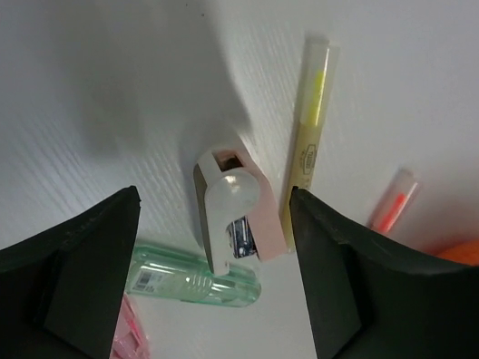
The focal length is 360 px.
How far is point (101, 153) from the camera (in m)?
0.162
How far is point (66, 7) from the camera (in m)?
0.134
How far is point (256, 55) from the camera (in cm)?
16.2
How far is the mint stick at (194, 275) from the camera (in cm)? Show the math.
Actual size ≈ 2.7 cm
Edges: (191, 302), (198, 254)
Size in the image = √((198 − 191)² + (302 − 254)²) = 49 px
Distance = focal length × actual size / size in the image = 360 × 2.7 / 49 = 19.8 cm
